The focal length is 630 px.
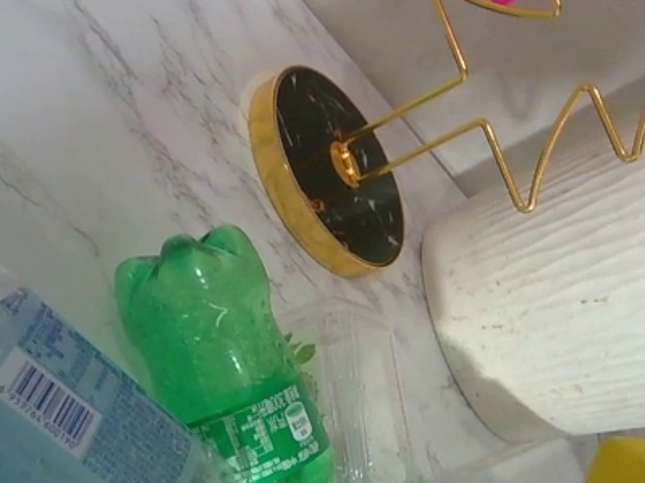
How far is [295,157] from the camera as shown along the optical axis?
0.39m

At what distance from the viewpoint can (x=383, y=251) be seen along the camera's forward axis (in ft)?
1.47

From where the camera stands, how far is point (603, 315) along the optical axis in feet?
1.46

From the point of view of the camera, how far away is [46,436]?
0.514 ft

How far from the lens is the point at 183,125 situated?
35.0 centimetres

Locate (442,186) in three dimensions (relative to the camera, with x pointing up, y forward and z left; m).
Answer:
(0.055, 0.661, -0.120)

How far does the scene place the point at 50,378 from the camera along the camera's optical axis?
0.16 meters

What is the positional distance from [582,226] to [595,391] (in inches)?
4.72

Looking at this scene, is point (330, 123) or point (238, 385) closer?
point (238, 385)

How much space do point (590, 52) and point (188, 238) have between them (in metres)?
0.48

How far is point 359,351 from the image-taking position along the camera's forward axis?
0.30 metres

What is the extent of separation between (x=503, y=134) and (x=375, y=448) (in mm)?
465

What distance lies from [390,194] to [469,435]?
197 mm

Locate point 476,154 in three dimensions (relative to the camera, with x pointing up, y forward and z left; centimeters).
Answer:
(9.1, 68.5, -15.9)

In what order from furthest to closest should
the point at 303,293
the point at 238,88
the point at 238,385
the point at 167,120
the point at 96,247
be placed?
the point at 238,88 > the point at 303,293 > the point at 167,120 > the point at 96,247 > the point at 238,385

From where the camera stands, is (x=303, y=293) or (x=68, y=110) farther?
(x=303, y=293)

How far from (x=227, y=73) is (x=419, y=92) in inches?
10.87

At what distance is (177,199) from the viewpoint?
1.058 feet

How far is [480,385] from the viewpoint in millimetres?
504

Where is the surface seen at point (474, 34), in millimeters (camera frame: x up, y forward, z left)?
(183, 584, -133)

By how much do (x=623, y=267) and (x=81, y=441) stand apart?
1.242 feet

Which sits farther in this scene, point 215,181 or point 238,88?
point 238,88

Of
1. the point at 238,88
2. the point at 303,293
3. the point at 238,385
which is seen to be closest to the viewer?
the point at 238,385
